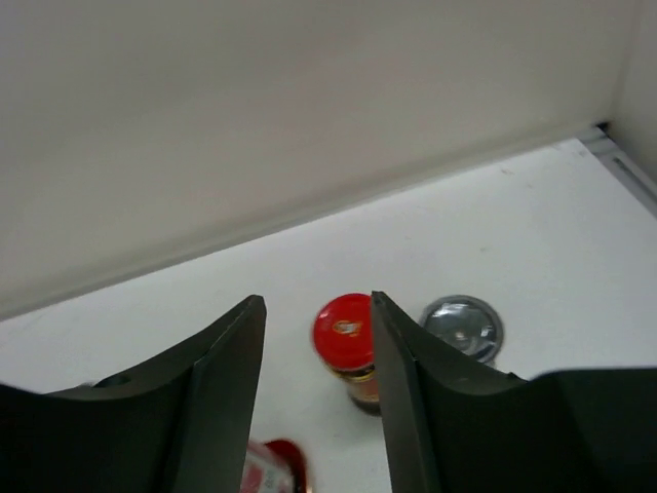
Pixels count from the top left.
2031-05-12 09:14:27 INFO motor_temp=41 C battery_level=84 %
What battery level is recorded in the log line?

The recorded battery level is 84 %.

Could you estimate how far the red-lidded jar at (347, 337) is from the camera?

~314 millimetres

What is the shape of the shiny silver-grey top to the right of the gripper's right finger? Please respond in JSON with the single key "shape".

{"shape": "round"}

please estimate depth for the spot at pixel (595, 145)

~547 millimetres

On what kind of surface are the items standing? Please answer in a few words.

A flat white surface

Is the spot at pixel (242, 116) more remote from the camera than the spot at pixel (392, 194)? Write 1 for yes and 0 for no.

0

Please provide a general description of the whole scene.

The photo looks down at a white surface beside a plain pale wall, with the dark fingers of a gripper in the foreground. A red-lidded jar and an item with a round, silver-grey top stand near the right finger. Another object with red on it is partly visible at the bottom, between the fingers.

